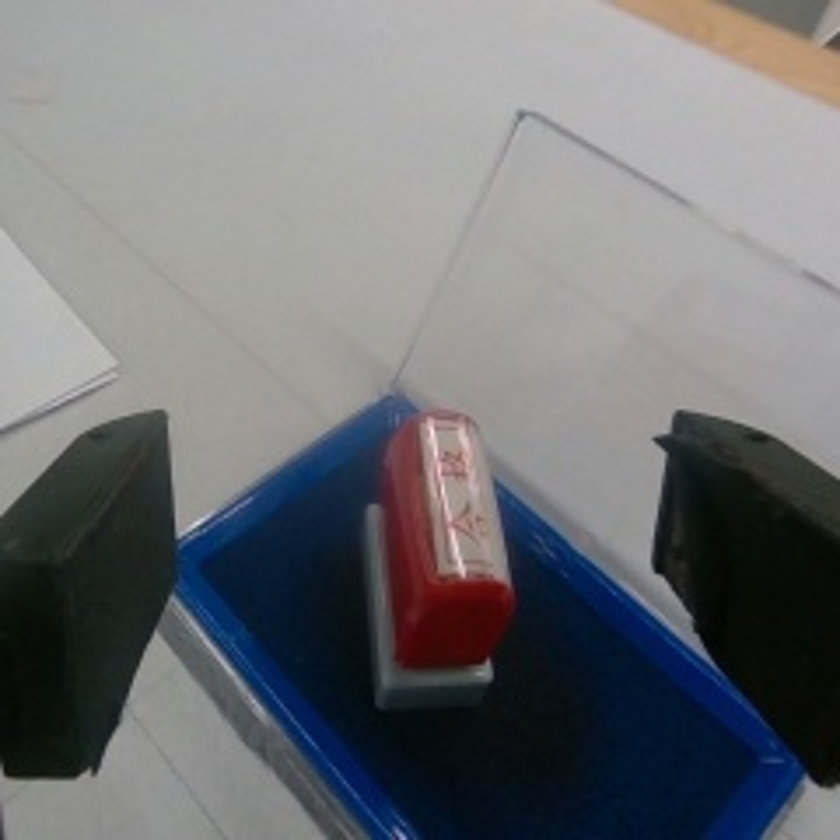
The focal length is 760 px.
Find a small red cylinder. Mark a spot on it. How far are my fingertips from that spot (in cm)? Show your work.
Where the fingertips would meet: pixel (409, 463), depth ≈ 11.2 cm
Small red cylinder: pixel (446, 533), depth ≈ 13.9 cm
Ahead = object depth - fingertip depth = 13.9 - 11.2 = 2.7 cm
Right of the fingertips ≈ 0.9 cm
Down from the fingertips ≈ 1.4 cm
Distance = √(ahead² + right² + down²) = √(2.7² + 0.9² + 1.4²) = 3.2 cm
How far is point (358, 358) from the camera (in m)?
0.25
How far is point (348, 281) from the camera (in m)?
0.27
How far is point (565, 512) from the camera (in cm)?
21.4
